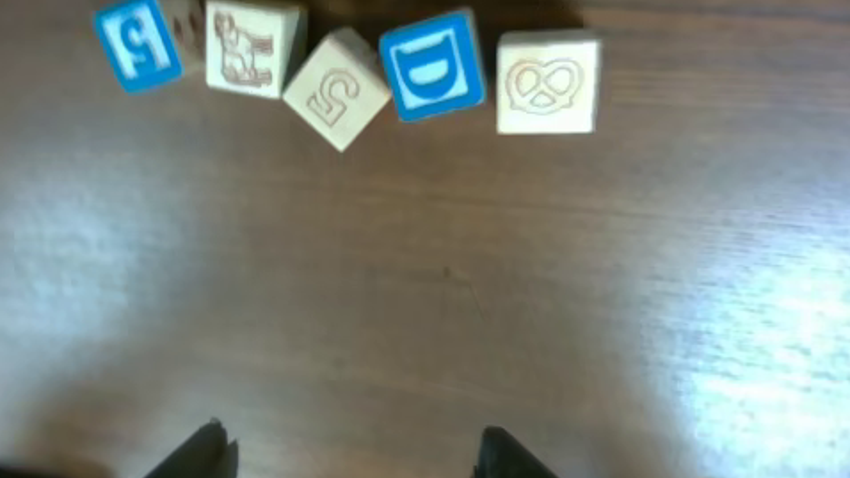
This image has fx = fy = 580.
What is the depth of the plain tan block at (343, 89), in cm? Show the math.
True size ≈ 3.0 cm
Edges: (309, 59), (374, 115)
Apparent size = √((374 - 309)² + (115 - 59)²) = 86 px
Distance from the camera = focal length × true size / apparent size = 580 × 3.0 / 86 = 20.2 cm
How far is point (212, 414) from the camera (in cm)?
34.4
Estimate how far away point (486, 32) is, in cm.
21.5
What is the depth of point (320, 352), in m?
0.301
